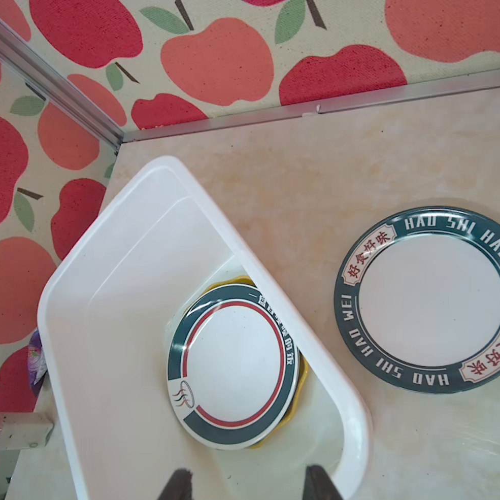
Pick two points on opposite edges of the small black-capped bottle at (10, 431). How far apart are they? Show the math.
Actual size ≈ 5.4 cm
Edge pixels: (9, 413), (12, 449)
Size in the image = sqrt((12 - 9)^2 + (449 - 413)^2) = 36 px
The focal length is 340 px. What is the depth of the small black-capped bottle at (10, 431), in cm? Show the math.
Distance from the camera = focal length * actual size / size in the image = 340 * 5.4 / 36 = 51.0 cm
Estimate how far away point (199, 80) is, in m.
0.551
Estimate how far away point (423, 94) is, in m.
0.431
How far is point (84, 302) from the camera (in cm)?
41.1
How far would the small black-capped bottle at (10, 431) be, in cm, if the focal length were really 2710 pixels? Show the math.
Distance from the camera = focal length * actual size / size in the image = 2710 * 5.4 / 36 = 406.5 cm
